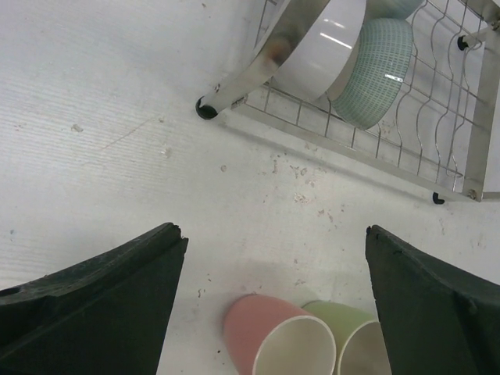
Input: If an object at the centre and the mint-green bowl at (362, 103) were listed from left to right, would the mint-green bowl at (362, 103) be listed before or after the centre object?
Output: after
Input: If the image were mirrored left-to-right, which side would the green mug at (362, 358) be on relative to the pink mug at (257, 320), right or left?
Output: left
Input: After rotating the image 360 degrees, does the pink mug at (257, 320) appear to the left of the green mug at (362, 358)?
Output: yes
